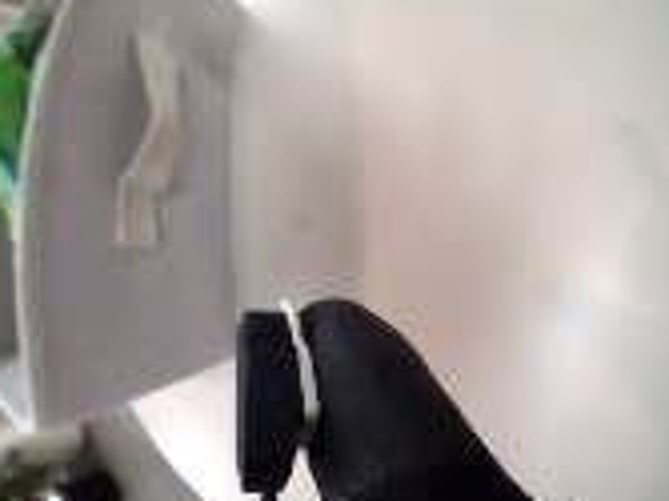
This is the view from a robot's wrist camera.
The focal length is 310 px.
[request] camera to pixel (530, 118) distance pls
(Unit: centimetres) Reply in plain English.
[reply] Roughly 18.3cm from the viewpoint.
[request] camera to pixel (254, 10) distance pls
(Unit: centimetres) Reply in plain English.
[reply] Roughly 24.7cm from the viewpoint.
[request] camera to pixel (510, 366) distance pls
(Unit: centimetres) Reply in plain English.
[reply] Roughly 19.5cm from the viewpoint.
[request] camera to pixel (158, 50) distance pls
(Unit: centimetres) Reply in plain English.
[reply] Roughly 16.8cm from the viewpoint.
